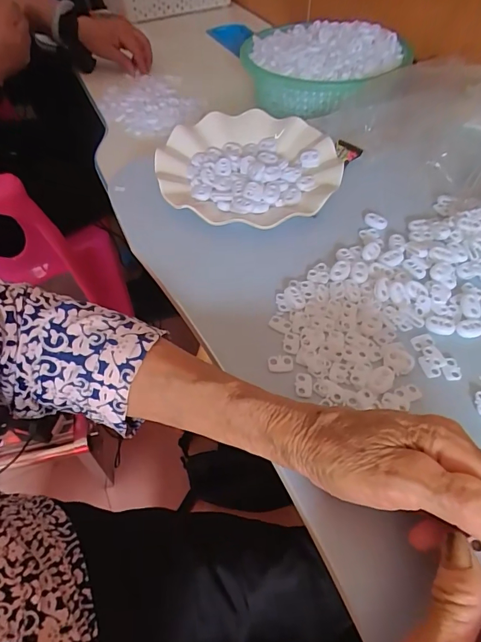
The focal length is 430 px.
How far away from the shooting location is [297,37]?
2.006 feet

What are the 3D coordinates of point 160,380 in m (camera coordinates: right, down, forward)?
(-0.050, 0.037, 0.266)

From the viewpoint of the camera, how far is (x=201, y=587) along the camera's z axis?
390mm

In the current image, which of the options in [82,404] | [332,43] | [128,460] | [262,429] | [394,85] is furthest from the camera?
[128,460]

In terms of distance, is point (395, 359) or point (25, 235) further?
point (25, 235)

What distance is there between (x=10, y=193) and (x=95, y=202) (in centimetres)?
21.1

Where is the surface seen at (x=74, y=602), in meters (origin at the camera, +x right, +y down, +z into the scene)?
(-0.121, 0.205, 0.310)

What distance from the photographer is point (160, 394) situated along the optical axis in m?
0.268

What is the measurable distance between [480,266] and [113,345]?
312 millimetres

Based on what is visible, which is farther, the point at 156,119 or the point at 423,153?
the point at 156,119

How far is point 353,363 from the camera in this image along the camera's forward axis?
314 mm

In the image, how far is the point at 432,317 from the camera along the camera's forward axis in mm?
338

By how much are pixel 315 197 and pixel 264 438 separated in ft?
0.825

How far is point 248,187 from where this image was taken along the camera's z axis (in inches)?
15.91

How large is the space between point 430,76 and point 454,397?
15.16 inches

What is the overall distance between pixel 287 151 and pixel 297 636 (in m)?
0.501

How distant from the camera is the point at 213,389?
25.8 cm

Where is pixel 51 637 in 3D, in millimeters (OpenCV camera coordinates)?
(-126, 211, 284)

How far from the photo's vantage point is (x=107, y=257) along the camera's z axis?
94.4 centimetres

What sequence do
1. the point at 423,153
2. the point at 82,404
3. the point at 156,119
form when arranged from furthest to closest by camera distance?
the point at 156,119, the point at 423,153, the point at 82,404

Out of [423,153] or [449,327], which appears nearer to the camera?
[449,327]

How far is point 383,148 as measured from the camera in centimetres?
46.5

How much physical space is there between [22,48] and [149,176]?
0.473m
